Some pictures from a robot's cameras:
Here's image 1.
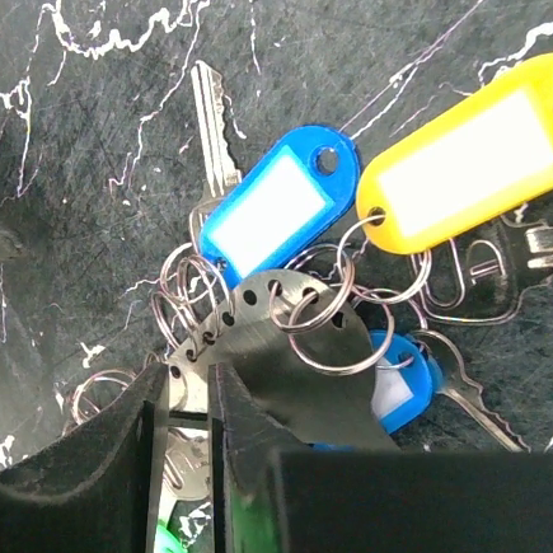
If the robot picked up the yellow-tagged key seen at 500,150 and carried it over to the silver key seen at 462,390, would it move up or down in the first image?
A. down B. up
A

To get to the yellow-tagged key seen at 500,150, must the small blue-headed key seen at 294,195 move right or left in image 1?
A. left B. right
B

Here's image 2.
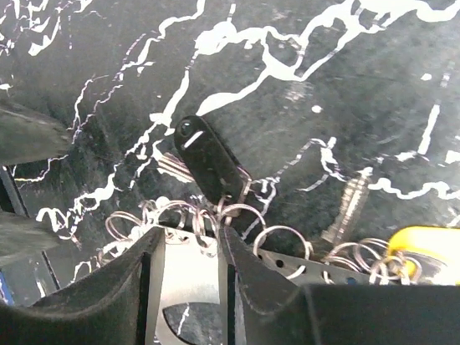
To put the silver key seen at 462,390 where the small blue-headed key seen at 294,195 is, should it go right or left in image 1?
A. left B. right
A

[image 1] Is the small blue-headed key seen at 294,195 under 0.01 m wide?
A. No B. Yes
A

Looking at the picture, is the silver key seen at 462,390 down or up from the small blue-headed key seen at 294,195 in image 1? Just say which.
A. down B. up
A

